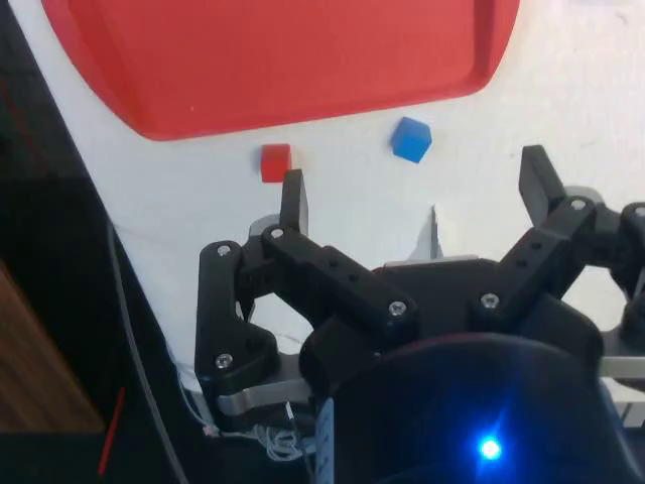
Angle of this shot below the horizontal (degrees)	45
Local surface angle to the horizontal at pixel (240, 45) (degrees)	1
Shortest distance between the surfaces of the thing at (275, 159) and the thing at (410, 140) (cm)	10.5
